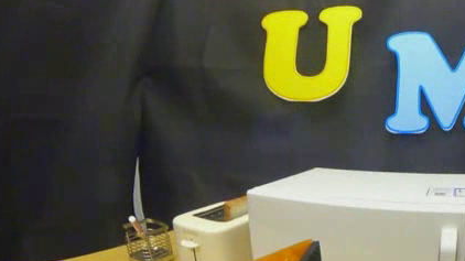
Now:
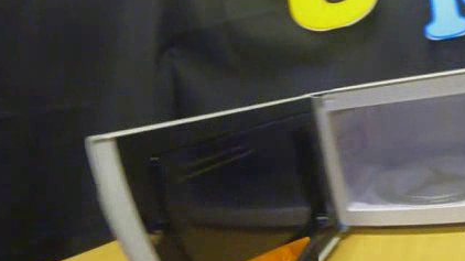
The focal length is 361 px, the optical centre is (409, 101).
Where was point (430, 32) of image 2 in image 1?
[389, 124]
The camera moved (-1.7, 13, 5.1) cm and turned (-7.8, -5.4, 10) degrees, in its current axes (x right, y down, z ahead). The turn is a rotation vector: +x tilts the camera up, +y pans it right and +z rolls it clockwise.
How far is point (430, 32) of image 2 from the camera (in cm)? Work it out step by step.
In image 1: (389, 124)
Lens distortion: too large to triangulate
Depth ≈ 87.7 cm
